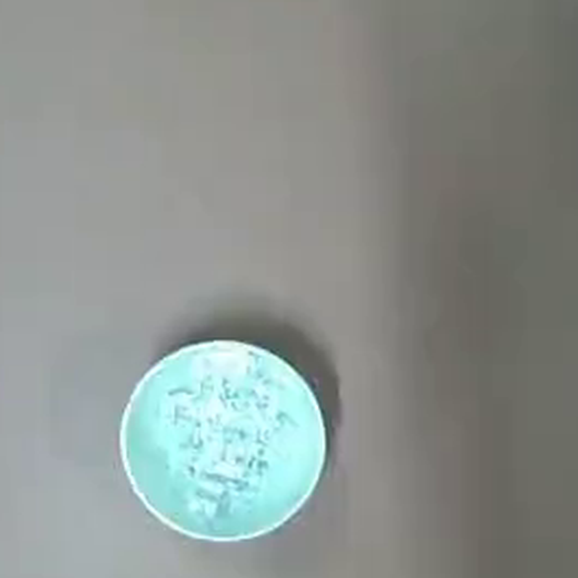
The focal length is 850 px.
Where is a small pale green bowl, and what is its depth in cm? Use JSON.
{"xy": [223, 439], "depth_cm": 59.4}
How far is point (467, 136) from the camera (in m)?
0.584
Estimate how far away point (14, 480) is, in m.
0.617
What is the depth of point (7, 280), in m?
0.597
